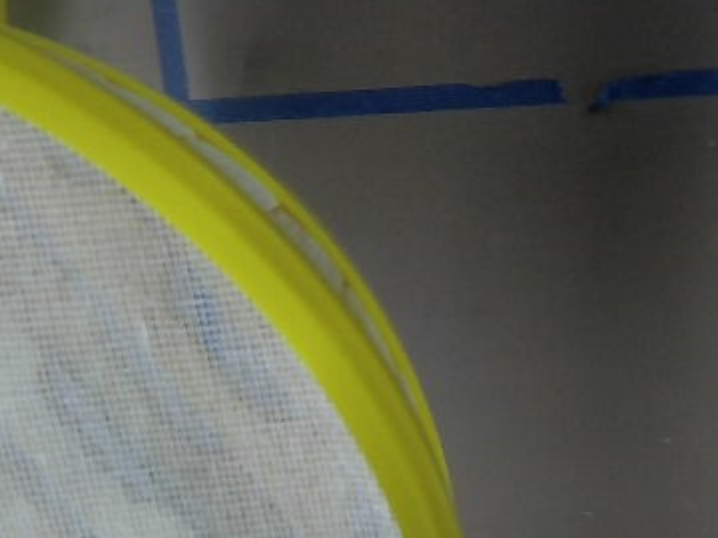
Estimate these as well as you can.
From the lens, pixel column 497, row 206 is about 0.380 metres away.
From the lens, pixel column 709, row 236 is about 0.375 metres away.
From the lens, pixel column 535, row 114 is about 0.369 metres away.
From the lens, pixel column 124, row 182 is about 0.113 metres away.
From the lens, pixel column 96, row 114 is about 0.113 metres away.
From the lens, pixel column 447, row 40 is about 0.364 metres away.
